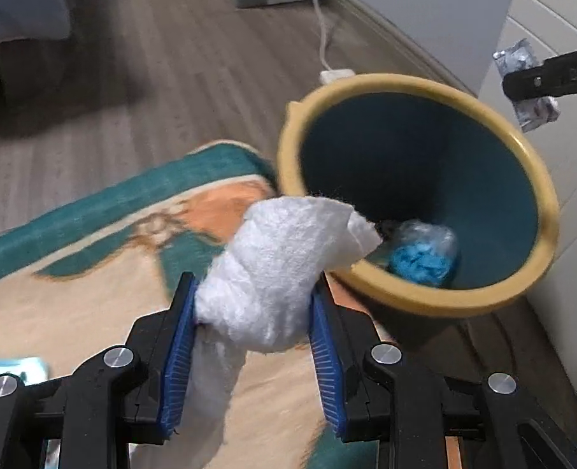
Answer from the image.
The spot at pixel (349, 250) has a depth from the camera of 11.9 centimetres.
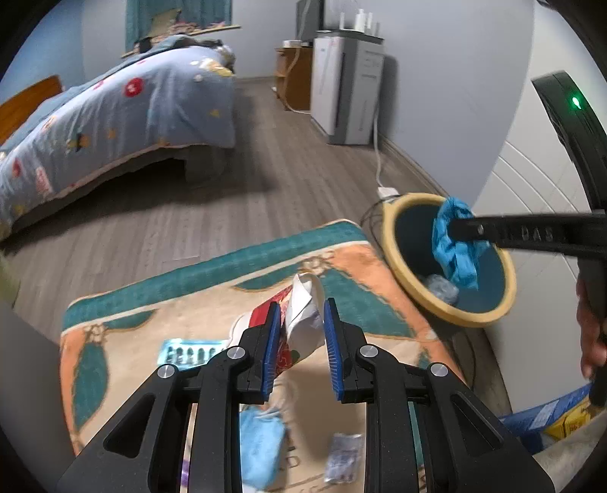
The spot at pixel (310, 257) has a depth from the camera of 29.7 centimetres.
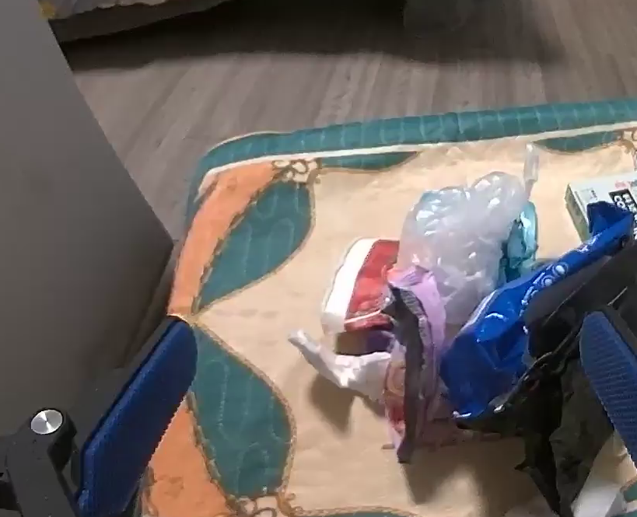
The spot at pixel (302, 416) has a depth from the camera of 31.2 centimetres.
